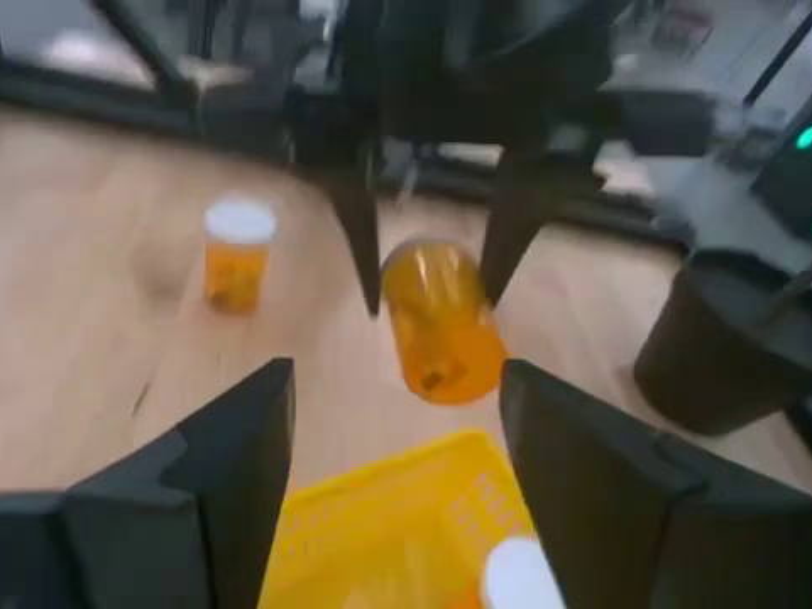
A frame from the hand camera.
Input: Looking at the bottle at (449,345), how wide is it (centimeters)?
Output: Maybe 3.9 centimeters.
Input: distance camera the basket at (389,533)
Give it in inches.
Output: Somewhere near 11.4 inches.
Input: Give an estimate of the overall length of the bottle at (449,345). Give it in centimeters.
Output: Somewhere around 7.0 centimeters.
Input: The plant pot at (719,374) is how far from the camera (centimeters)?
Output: Depth: 35.5 centimeters.
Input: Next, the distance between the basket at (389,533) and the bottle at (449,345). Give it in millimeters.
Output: About 137 millimeters.
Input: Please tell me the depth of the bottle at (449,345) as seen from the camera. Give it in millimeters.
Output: Approximately 205 millimeters.
